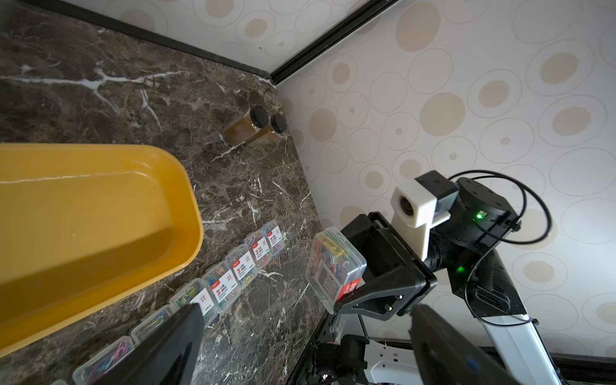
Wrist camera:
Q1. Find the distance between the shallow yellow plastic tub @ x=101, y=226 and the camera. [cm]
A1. 28.0 cm

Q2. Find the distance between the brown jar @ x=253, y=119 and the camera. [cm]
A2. 44.2 cm

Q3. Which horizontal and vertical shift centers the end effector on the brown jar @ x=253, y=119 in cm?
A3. 10.5 cm left; 1.3 cm up

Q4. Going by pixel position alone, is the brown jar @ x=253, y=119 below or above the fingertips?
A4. above

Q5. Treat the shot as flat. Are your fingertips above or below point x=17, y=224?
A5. below

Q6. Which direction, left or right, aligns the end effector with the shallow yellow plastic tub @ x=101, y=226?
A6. left

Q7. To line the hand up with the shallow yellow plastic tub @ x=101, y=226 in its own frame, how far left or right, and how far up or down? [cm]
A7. 26.5 cm left; 7.5 cm down

